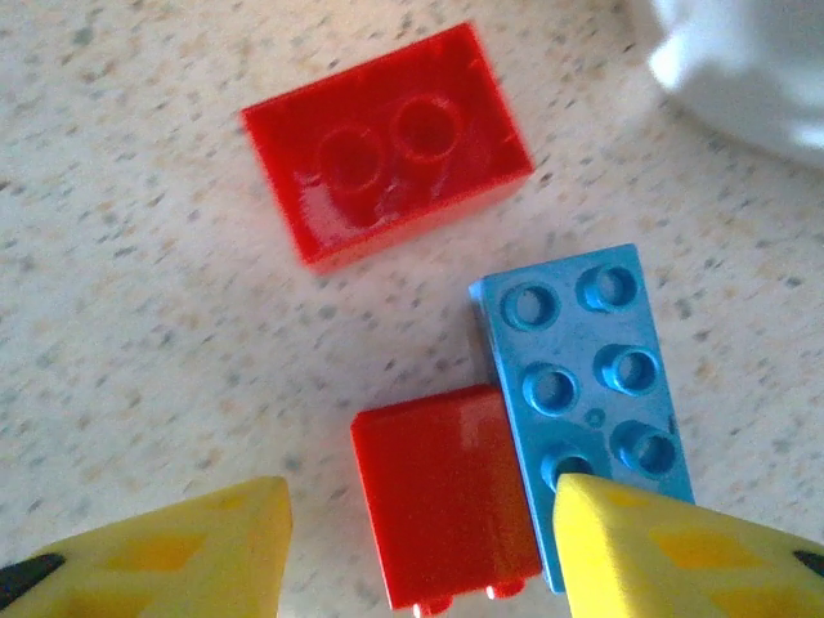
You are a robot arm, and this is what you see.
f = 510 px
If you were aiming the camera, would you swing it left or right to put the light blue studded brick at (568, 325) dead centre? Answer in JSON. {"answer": "right"}
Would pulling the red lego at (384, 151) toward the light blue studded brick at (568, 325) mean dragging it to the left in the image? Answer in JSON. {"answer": "no"}
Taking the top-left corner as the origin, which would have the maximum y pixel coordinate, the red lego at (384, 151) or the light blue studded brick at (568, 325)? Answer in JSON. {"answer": "the light blue studded brick"}
